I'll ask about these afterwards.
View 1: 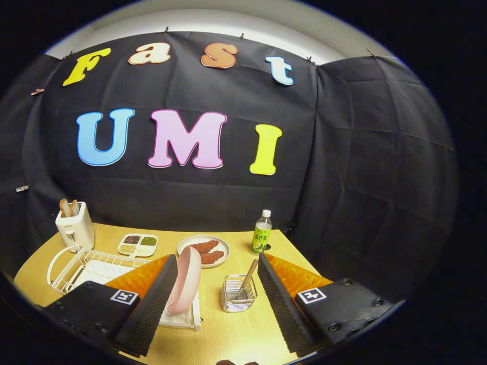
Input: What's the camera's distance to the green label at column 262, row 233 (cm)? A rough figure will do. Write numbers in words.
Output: Fifty-three centimetres.
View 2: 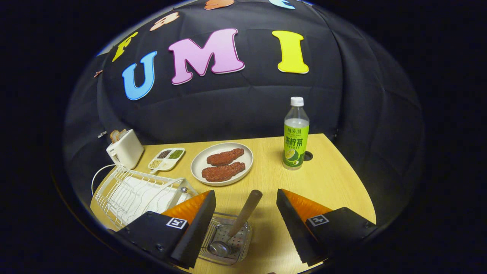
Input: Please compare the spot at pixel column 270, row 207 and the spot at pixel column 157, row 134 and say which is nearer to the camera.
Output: The spot at pixel column 270, row 207.
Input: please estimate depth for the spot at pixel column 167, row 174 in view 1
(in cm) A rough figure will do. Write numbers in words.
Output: Sixty-nine centimetres.
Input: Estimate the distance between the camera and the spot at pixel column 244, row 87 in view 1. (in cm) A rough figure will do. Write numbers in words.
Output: Seventy-three centimetres.
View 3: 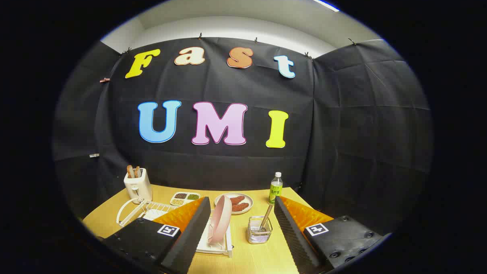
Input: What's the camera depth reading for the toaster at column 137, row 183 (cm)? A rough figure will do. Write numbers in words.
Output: Forty-three centimetres.
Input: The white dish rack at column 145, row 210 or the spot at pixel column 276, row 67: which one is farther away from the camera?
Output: The spot at pixel column 276, row 67.
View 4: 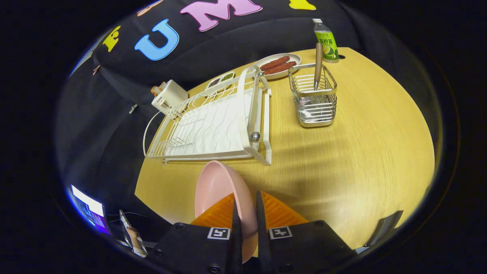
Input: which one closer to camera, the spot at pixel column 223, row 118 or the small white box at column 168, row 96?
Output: The spot at pixel column 223, row 118.
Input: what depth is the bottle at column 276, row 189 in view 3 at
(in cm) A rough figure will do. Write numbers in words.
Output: Fifty-five centimetres.
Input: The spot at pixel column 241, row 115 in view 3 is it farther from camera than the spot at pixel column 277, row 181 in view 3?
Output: Yep.
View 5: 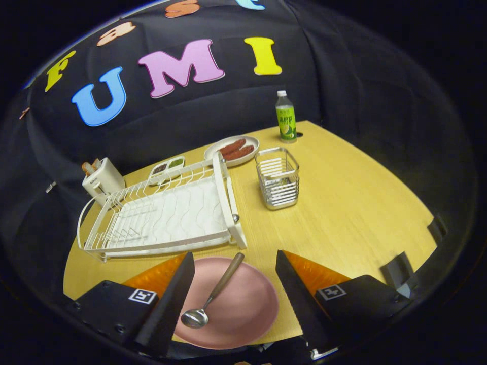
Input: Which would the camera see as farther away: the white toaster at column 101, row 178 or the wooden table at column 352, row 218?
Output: The white toaster.
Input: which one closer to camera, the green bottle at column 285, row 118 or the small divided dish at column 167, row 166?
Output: The green bottle.
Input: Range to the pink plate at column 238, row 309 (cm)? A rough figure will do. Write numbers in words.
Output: Sixteen centimetres.
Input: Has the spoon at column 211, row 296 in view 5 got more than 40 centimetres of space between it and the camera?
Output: Nope.
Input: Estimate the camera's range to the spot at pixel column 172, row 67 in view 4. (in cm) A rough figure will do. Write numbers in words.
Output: Sixty-two centimetres.
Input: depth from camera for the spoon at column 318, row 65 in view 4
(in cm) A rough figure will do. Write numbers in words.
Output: Eighteen centimetres.
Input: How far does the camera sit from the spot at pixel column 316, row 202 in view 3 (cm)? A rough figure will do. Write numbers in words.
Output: Eighty-two centimetres.
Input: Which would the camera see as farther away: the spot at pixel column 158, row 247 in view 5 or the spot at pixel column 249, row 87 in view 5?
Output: The spot at pixel column 249, row 87 in view 5.
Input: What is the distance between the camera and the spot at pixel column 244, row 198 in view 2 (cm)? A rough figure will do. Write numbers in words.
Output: Twenty-five centimetres.
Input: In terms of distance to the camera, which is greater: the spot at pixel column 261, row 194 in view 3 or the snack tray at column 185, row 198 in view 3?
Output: The spot at pixel column 261, row 194 in view 3.
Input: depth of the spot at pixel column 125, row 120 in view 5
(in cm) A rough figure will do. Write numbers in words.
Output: Fifty-seven centimetres.
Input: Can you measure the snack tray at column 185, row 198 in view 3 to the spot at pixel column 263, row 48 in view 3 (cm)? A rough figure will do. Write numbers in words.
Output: One hundred thirty-six centimetres.
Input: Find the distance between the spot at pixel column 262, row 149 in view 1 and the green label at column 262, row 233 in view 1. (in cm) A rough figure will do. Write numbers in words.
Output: Forty-nine centimetres.
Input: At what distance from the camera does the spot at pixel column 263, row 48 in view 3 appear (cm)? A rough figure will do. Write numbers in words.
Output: Eighty-seven centimetres.
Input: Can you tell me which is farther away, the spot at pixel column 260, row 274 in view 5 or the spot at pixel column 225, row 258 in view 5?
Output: The spot at pixel column 225, row 258 in view 5.
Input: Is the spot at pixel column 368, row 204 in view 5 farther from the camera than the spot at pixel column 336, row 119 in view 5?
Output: Nope.
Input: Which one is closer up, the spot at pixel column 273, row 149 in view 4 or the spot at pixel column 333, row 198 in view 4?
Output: The spot at pixel column 333, row 198 in view 4.
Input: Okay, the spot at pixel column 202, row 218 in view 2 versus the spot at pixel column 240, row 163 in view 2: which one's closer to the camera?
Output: The spot at pixel column 202, row 218 in view 2.
